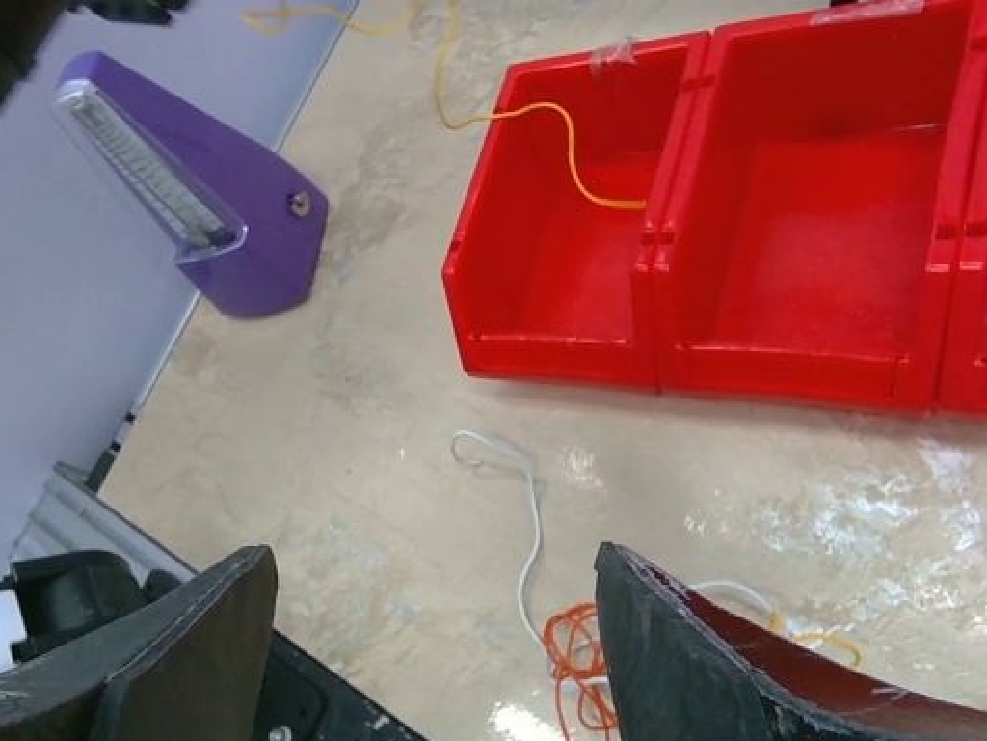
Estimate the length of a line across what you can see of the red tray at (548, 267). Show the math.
Physical size: about 18.0 cm
Edge pixels: (542, 378), (591, 55)
Size in the image = sqrt((591 - 542)^2 + (378 - 55)^2) = 327 px
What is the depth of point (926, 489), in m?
0.339
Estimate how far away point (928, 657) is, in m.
0.320
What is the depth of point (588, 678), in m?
0.390
